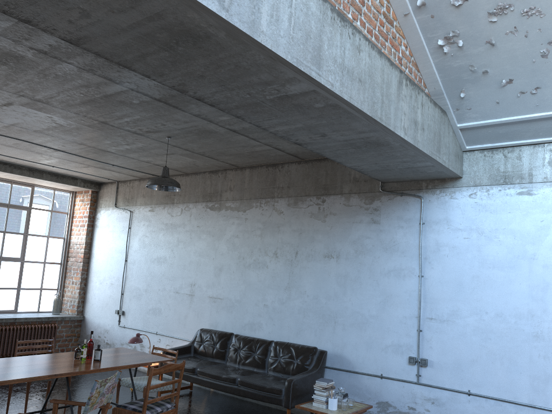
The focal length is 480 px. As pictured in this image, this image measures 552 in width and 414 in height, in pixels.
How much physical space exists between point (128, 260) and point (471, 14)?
8.04m

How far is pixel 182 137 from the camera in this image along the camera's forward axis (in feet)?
22.5

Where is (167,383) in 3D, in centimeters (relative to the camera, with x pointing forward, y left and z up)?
(525, 119, -194)

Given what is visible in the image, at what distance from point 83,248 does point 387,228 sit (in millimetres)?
7405

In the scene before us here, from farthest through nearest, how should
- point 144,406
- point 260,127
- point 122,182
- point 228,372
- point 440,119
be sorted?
point 122,182 > point 228,372 > point 440,119 > point 144,406 > point 260,127

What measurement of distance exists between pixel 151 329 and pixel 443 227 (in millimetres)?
5998

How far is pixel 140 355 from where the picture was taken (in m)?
6.12

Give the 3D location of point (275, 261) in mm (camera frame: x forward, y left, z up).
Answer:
(7785, 13, -891)

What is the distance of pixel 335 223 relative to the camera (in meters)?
7.21

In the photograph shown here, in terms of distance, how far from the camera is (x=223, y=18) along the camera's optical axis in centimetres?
267

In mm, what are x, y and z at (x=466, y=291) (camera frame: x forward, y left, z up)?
(5925, -2355, -1046)

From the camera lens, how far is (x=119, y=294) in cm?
1016

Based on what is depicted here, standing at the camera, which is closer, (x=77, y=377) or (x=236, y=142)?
(x=236, y=142)

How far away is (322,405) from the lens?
587 centimetres

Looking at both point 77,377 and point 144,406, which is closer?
point 144,406

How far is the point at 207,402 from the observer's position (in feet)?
24.3

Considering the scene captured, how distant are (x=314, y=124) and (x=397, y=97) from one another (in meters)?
0.87

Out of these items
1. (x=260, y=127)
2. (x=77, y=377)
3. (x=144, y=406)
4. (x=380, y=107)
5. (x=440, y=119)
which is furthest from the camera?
(x=77, y=377)

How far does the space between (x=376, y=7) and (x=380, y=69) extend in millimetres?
689

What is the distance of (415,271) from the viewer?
6.35 metres

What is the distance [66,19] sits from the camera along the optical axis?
280 cm

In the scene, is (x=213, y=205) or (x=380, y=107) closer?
(x=380, y=107)

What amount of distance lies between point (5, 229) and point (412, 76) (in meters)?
9.14
